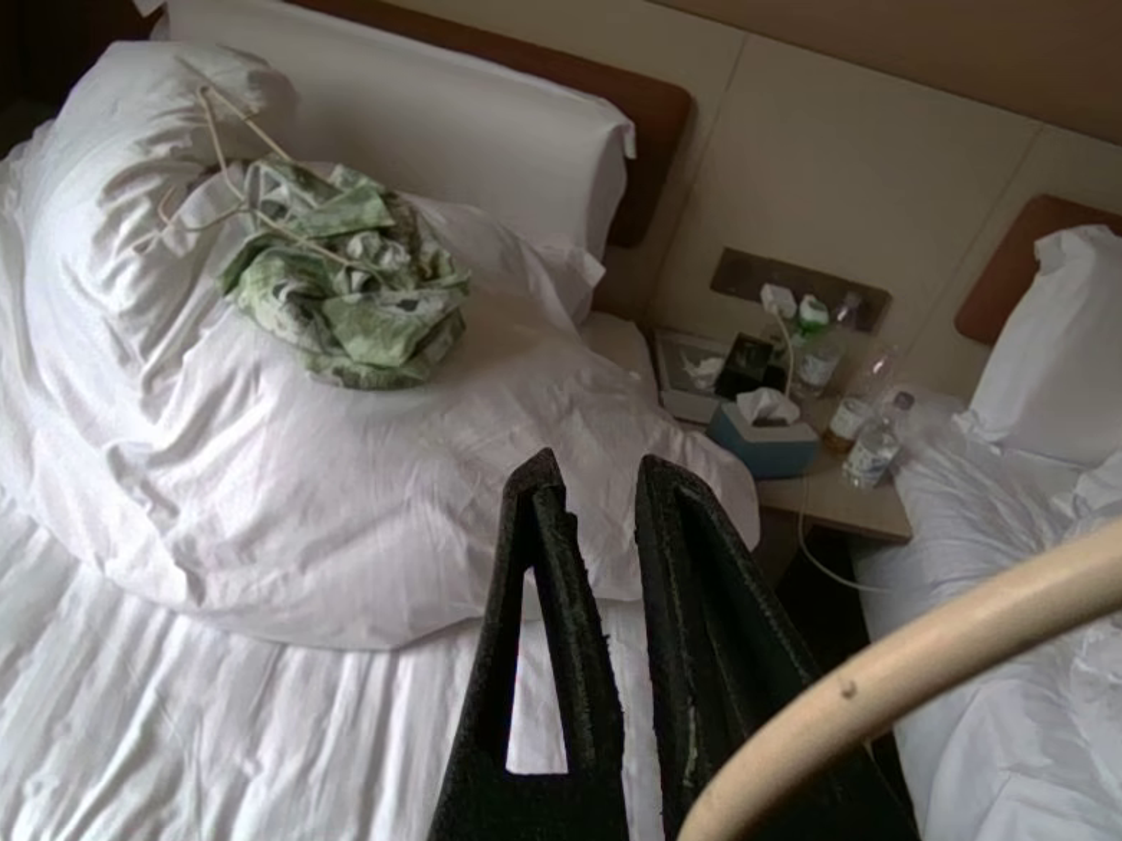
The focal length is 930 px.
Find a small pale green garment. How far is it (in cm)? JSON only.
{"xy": [374, 325], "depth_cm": 95.9}
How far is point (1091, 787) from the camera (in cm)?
117.6
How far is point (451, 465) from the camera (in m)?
1.015
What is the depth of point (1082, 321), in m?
1.638
